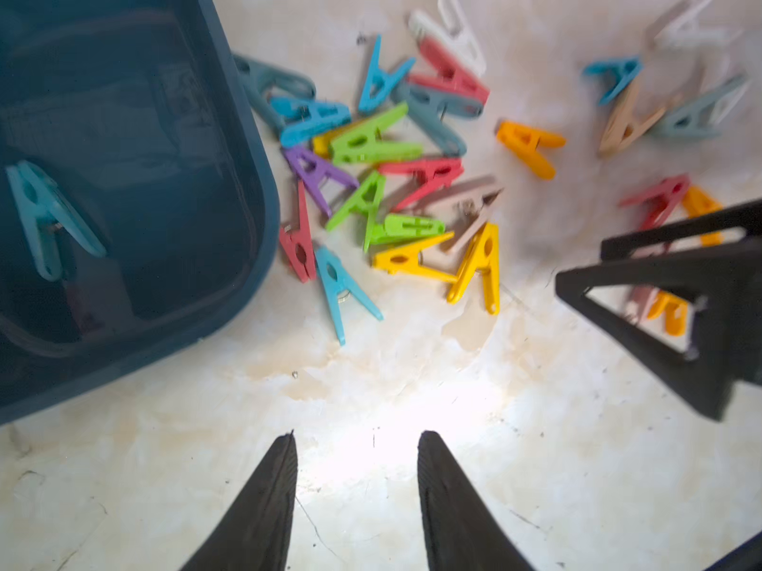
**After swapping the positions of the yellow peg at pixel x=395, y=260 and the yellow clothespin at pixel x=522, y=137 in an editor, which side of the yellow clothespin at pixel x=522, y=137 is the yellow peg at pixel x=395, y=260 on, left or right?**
Right.

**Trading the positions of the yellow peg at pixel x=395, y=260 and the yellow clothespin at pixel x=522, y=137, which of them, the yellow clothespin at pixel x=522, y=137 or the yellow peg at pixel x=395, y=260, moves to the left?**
The yellow clothespin.

